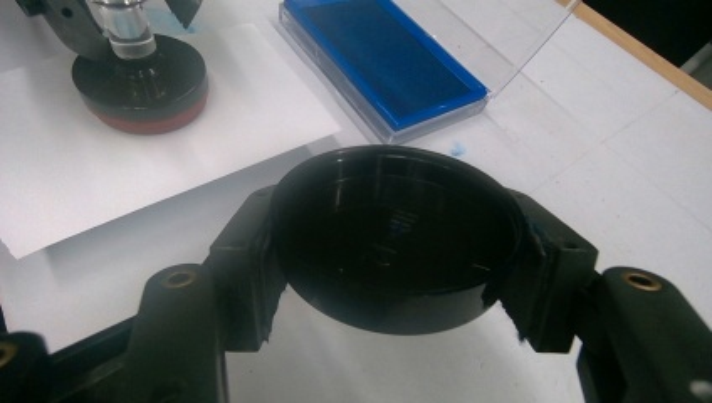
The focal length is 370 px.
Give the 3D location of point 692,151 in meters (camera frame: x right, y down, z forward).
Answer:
(0.266, -0.039, 0.286)

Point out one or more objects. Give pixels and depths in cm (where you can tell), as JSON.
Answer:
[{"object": "round black cap", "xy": [395, 240]}, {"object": "stamp", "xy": [138, 76], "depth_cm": 15.0}]

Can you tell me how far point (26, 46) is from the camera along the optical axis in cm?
20.4

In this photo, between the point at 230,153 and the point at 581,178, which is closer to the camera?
the point at 230,153

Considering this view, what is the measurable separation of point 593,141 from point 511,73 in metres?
0.082

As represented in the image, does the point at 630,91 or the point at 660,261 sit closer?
the point at 660,261

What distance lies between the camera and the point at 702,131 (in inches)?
12.03

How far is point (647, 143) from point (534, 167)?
4.68 inches

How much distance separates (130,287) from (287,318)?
65 millimetres

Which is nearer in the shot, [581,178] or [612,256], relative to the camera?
[612,256]

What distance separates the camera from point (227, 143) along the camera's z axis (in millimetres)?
171

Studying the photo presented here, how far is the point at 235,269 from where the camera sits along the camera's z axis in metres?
0.069

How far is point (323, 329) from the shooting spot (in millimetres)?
153

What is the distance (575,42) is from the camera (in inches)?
13.73

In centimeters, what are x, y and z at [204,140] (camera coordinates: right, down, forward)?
(-7.0, -2.8, 17.0)

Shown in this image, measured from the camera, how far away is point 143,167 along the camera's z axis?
0.513 feet

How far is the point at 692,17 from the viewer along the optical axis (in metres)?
1.259
